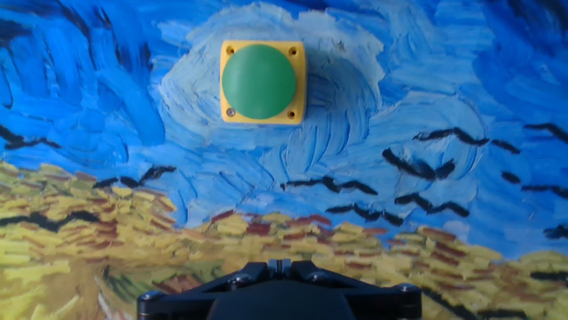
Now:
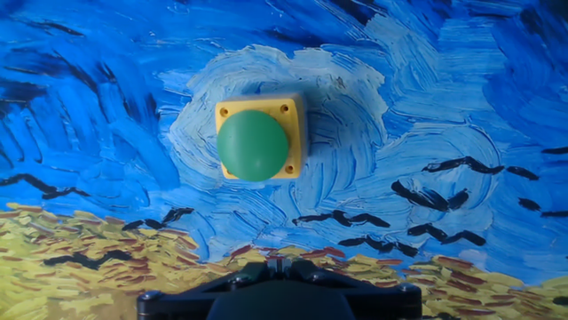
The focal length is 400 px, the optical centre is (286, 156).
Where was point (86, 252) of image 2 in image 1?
[46, 212]
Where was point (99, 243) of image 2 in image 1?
[64, 201]
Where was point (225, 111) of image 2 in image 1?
[232, 50]
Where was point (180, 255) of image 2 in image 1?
[155, 218]
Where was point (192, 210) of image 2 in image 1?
[174, 168]
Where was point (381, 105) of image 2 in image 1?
[378, 72]
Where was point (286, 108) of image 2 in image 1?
[294, 52]
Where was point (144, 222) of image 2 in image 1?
[119, 180]
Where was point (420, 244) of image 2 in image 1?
[406, 214]
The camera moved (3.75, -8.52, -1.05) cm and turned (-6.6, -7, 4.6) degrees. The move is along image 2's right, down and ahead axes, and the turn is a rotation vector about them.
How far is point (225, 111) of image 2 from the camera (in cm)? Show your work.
Match in image 1: (232, 50)
Lens distortion: small
With the camera's turn undone = (232, 50) rotated by (6.6, 7, -4.6) degrees = (270, 3)
Parallax in y = 3 - 111 = -108 px
Pixels from centre = 3 - 156 = -153 px
Depth = (focal length * move down - pixels from centre * move ahead) / parallax = (400 * (-8.52) - (-153) * (-1.05)) / (-108) = (-3408 - 160.65) / (-108) = -3568.65 / (-108) = 33.0 cm
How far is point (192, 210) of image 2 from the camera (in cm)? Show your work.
Match in image 1: (174, 168)
Lens distortion: small
With the camera's turn undone = (174, 168) rotated by (6.6, 7, -4.6) degrees = (224, 129)
Parallax in y = 129 - 210 = -81 px
Pixels from centre = 129 - 156 = -27 px
Depth = (focal length * move down - pixels from centre * move ahead) / parallax = (400 * (-8.52) - (-27) * (-1.05)) / (-81) = (-3408 - 28.35) / (-81) = -3436.35 / (-81) = 42.4 cm
